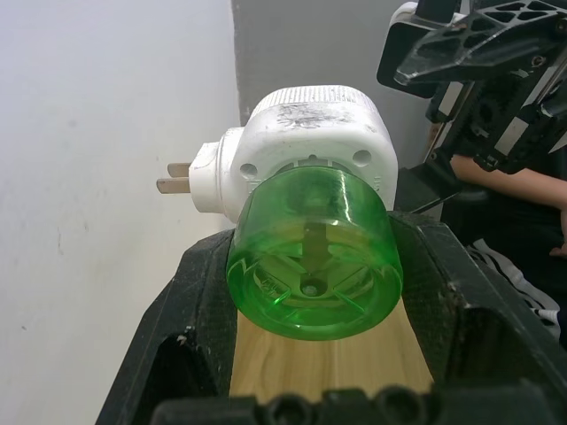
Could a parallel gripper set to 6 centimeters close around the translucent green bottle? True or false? True.
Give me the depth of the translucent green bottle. 8.2 centimeters.
